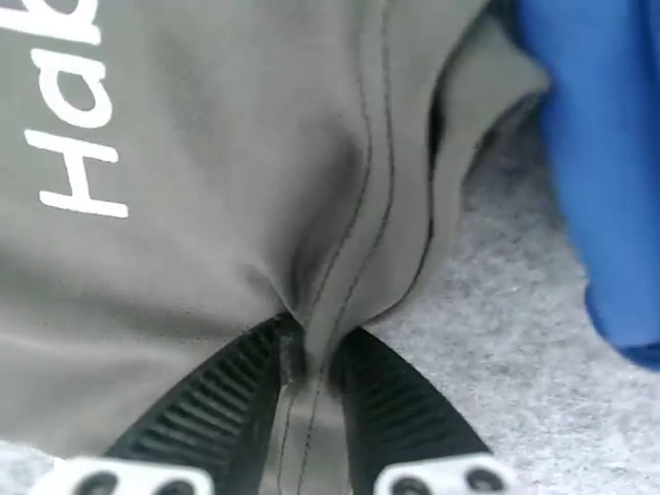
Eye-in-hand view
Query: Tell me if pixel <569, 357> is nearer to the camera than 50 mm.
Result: no
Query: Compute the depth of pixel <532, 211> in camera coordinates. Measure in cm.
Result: 9 cm
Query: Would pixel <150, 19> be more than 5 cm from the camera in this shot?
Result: yes
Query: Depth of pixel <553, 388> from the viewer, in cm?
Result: 12 cm
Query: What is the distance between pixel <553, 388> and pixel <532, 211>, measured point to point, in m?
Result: 0.05 m
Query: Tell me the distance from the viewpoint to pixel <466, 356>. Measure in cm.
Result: 12 cm
